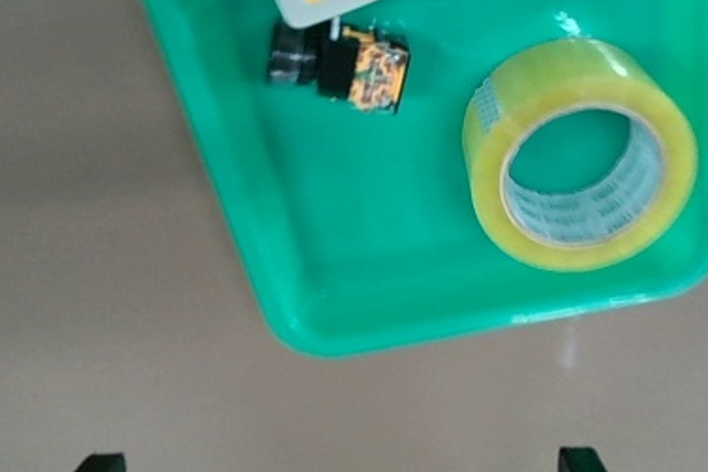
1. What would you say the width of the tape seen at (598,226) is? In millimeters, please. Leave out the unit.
109
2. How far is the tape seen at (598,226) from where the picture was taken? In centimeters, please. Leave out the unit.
38.5
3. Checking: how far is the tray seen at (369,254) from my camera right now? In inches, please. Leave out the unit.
17.1
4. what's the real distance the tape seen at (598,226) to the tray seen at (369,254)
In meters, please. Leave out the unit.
0.133
